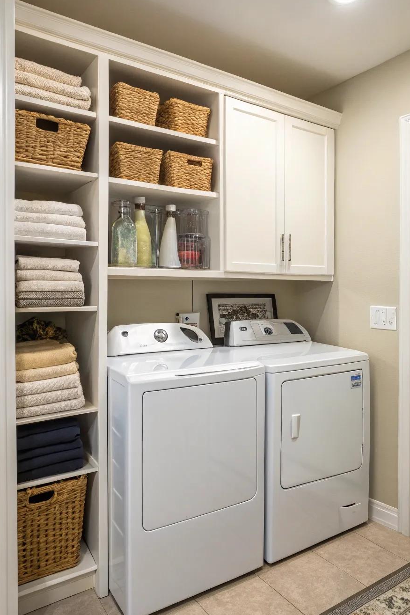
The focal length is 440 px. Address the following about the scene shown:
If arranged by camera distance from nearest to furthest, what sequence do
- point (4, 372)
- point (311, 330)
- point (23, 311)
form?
point (4, 372) < point (23, 311) < point (311, 330)

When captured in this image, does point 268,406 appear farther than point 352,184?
No

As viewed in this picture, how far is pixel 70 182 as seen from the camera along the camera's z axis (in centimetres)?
190

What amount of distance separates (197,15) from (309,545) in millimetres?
2549

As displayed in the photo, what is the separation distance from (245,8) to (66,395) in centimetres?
183

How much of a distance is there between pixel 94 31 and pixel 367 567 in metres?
2.62

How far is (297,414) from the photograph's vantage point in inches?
81.0

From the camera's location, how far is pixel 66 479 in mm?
1797

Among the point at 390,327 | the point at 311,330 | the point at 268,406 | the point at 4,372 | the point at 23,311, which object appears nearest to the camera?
the point at 4,372

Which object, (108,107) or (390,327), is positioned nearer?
(108,107)

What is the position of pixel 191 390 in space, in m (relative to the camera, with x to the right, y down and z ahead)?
(-0.05, 0.33, 1.75)

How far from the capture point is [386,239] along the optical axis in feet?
7.91

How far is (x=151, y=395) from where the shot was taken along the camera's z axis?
1659 mm

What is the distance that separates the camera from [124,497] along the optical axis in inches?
66.2

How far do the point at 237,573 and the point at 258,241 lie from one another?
157 centimetres

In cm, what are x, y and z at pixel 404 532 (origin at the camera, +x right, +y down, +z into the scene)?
(105, 119, 232)

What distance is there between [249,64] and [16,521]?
2443 millimetres

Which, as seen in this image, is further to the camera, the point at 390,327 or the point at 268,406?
the point at 390,327

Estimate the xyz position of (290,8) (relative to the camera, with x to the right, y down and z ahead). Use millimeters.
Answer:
(375, -1309, 1930)

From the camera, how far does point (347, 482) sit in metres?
2.29

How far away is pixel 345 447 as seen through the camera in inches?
89.2

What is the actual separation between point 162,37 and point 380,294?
5.75 feet

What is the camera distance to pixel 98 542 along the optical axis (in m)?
1.83
